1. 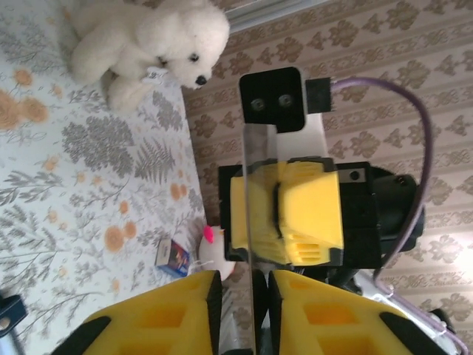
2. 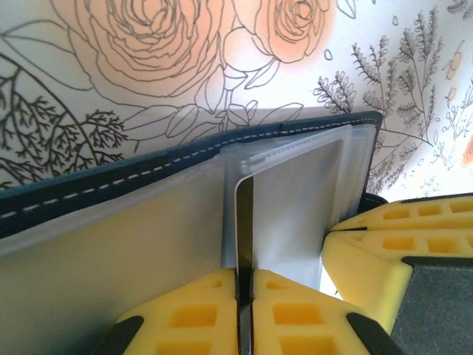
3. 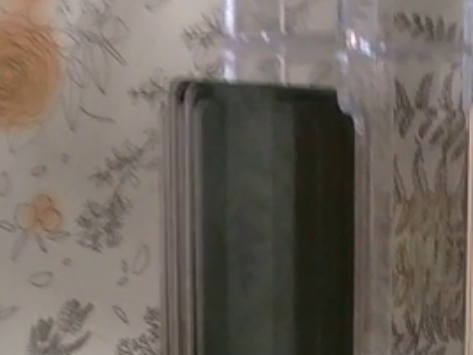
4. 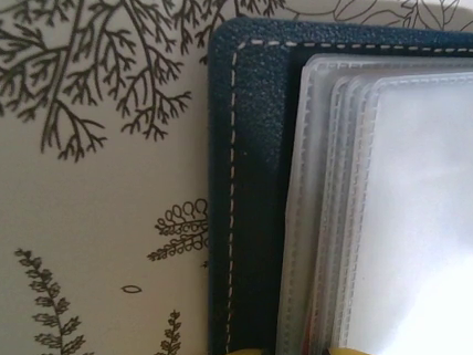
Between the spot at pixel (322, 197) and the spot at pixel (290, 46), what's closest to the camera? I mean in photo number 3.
the spot at pixel (322, 197)
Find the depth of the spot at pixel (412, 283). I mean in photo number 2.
8.3 cm
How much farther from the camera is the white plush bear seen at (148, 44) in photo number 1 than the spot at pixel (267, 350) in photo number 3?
26.4 cm
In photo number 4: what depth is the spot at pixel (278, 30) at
6.8 cm
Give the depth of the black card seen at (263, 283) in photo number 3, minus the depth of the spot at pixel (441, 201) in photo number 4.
4.0 cm
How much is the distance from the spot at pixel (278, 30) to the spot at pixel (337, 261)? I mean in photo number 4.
4.1 cm
